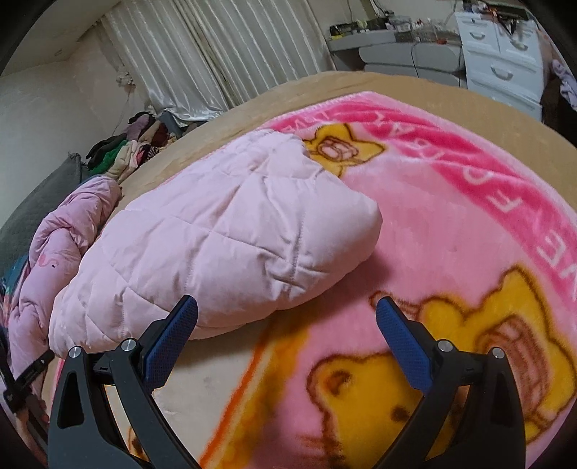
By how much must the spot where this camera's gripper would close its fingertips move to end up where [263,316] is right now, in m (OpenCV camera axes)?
(-0.019, 0.023, 0.033)

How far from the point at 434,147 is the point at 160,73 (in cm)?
277.8

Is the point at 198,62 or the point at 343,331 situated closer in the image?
the point at 343,331

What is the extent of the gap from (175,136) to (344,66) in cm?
217.2

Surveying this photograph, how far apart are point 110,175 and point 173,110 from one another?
45.22 inches

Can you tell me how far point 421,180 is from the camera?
0.706ft

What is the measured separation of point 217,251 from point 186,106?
2.68 metres

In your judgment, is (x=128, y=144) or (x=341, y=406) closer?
(x=341, y=406)

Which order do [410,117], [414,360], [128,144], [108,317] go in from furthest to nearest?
[128,144], [410,117], [108,317], [414,360]

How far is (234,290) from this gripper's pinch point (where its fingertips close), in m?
0.04

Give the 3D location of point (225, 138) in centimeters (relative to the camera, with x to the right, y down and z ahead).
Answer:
(-21.7, -35.4, 71.3)

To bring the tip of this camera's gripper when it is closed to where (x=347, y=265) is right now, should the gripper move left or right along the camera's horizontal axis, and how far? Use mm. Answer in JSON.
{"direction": "right", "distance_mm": 43}

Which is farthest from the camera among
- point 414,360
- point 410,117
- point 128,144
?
point 128,144

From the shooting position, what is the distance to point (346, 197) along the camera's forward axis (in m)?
0.15

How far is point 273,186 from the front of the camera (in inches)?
6.70

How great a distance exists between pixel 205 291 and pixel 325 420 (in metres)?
0.13

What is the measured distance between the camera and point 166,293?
145 millimetres

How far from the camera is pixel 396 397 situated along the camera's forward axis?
0.10 meters

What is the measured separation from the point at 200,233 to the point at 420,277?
0.579 ft

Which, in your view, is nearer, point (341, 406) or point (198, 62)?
point (341, 406)

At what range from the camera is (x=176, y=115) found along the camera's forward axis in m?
2.04

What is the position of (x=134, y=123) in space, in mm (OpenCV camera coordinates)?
(-1657, -1248, 1748)

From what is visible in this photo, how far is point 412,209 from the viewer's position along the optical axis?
199 millimetres

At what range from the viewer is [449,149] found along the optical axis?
0.751 feet

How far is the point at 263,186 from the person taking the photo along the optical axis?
172 millimetres

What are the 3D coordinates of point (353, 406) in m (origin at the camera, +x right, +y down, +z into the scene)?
(0.045, 0.115, 0.113)

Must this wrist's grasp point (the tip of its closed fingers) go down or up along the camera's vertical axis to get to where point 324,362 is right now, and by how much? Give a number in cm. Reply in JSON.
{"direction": "down", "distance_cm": 5.6}
